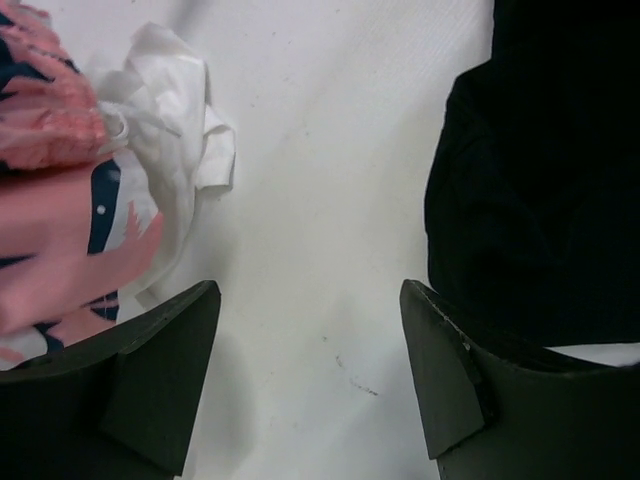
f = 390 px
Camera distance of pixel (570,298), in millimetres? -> 232 millimetres or so.
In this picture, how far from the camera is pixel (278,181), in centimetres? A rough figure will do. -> 32 centimetres from the camera.
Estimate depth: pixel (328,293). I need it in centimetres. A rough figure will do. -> 31 centimetres or so.
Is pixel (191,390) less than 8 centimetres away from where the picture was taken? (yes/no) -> no
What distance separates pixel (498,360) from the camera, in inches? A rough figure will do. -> It's 3 inches away.
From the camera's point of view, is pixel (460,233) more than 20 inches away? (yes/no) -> no
